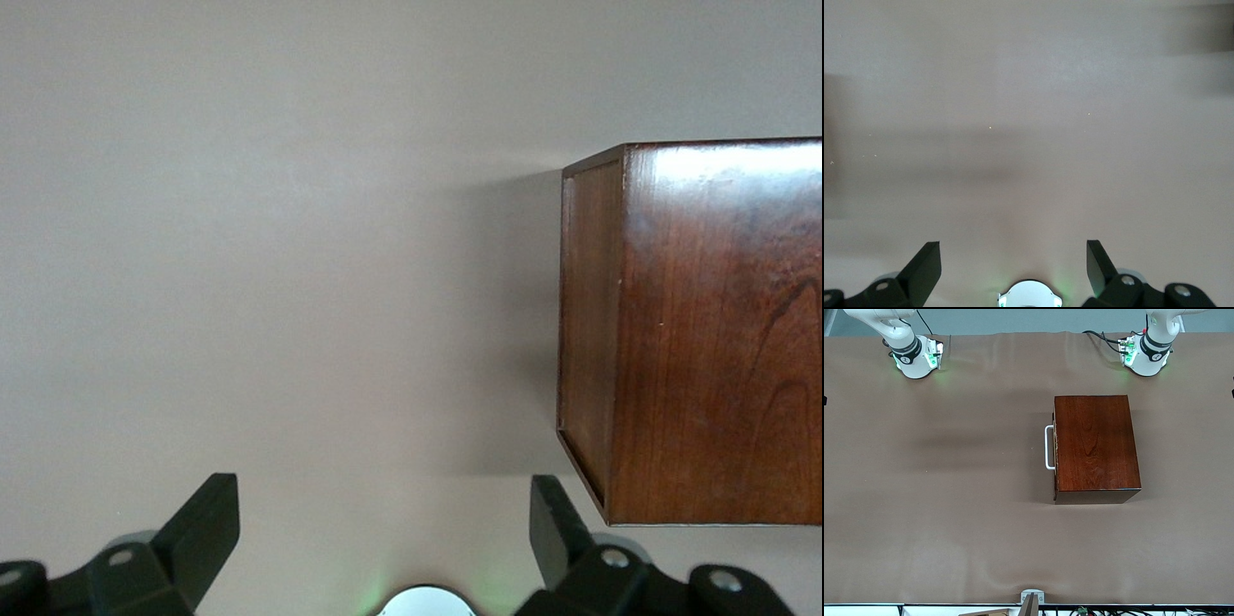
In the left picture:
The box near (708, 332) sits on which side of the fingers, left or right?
Right
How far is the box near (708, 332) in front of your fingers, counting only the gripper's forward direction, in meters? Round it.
0.26 m
